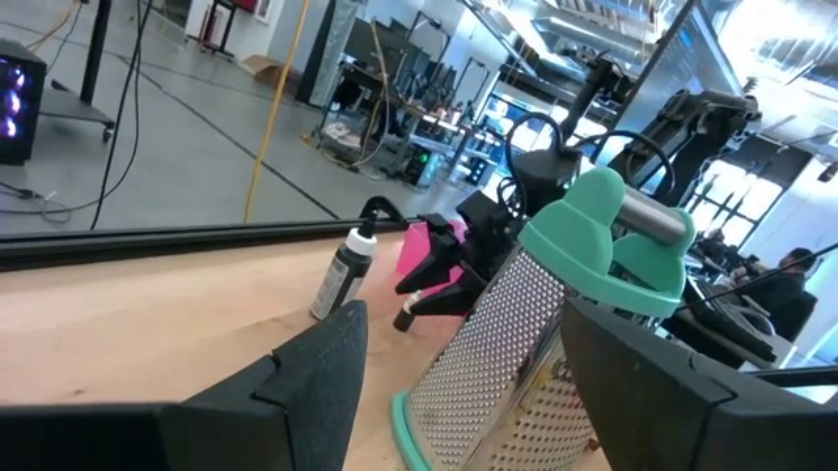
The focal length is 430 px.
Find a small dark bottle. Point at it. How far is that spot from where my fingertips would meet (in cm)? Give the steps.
Where the fingertips would meet: at (461, 314), depth ≈ 11.0 cm
Small dark bottle: at (354, 255), depth ≈ 38.9 cm
Ahead = object depth - fingertip depth = 38.9 - 11.0 = 27.9 cm
Right of the fingertips ≈ -7.3 cm
Down from the fingertips ≈ -0.5 cm
Distance = √(ahead² + right² + down²) = √(27.9² + (-7.3)² + (-0.5)²) = 28.8 cm
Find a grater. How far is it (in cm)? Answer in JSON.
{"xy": [490, 414], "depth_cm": 27.5}
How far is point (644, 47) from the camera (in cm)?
408.4
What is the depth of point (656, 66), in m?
1.033
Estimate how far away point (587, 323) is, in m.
0.091
